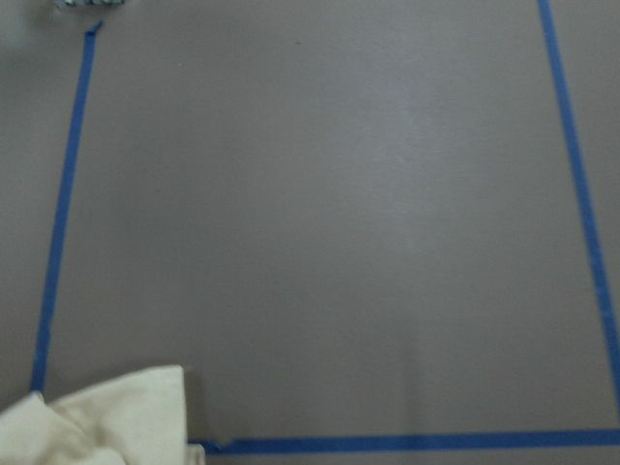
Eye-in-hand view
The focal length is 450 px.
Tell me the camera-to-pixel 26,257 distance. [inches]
13.4
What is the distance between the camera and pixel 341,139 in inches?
14.1
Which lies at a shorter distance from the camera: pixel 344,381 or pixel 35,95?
pixel 344,381
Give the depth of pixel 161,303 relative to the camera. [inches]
12.8
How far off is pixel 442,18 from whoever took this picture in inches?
15.3
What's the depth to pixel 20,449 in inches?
11.4
